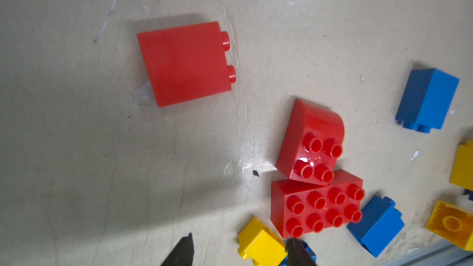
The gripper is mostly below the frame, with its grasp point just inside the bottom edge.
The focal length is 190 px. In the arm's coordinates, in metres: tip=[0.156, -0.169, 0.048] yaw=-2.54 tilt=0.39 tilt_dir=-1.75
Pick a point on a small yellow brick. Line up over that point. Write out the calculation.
Small yellow brick: pixel (262, 244)
Spot straight below the gripper: (223, 209)
Error right in the picture ≈ 0.023 m
Error up in the picture ≈ -0.021 m
Picture right, in the arm's axes = (cos(yaw), sin(yaw)) = (cos(-2.54), sin(-2.54)) = (-0.824, -0.566)
Picture up, in the arm's axes = (-sin(yaw), cos(yaw)) = (0.566, -0.824)
Move = error right * picture right + error up * picture up = 0.023 * (-0.824, -0.566) + (-0.021) * (0.566, -0.824) = (-0.031, 0.004) m
New position = tip + move = (0.156, -0.169) + (-0.031, 0.004) = (0.125, -0.165) m
Distance to move = sqrt((-0.031)^2 + 0.004^2) = 0.031 m
Lined up to begin with (within 0.02 m)? 0.031 >= 0.02, so no
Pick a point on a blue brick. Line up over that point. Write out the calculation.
Blue brick: pixel (430, 87)
Spot straight below the gripper: (223, 209)
Error right in the picture ≈ 0.155 m
Error up in the picture ≈ 0.078 m
Picture right, in the arm's axes = (cos(yaw), sin(yaw)) = (cos(-2.54), sin(-2.54)) = (-0.824, -0.566)
Picture up, in the arm's axes = (-sin(yaw), cos(yaw)) = (0.566, -0.824)
Move = error right * picture right + error up * picture up = 0.155 * (-0.824, -0.566) + 0.078 * (0.566, -0.824) = (-0.084, -0.152) m
New position = tip + move = (0.156, -0.169) + (-0.084, -0.152) = (0.072, -0.321) m
Distance to move = sqrt((-0.084)^2 + (-0.152)^2) = 0.174 m
Lined up to begin with (within 0.02 m)? 0.174 >= 0.02, so no
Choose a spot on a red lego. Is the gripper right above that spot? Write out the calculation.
Red lego: pixel (190, 72)
Spot straight below the gripper: (223, 209)
Error right in the picture ≈ -0.018 m
Error up in the picture ≈ 0.082 m
Picture right, in the arm's axes = (cos(yaw), sin(yaw)) = (cos(-2.54), sin(-2.54)) = (-0.824, -0.566)
Picture up, in the arm's axes = (-sin(yaw), cos(yaw)) = (0.566, -0.824)
Move = error right * picture right + error up * picture up = -0.018 * (-0.824, -0.566) + 0.082 * (0.566, -0.824) = (0.061, -0.057) m
New position = tip + move = (0.156, -0.169) + (0.061, -0.057) = (0.217, -0.226) m
Distance to move = sqrt(0.061^2 + (-0.057)^2) = 0.083 m
Lined up (within 0.02 m)? 0.083 >= 0.02, so no
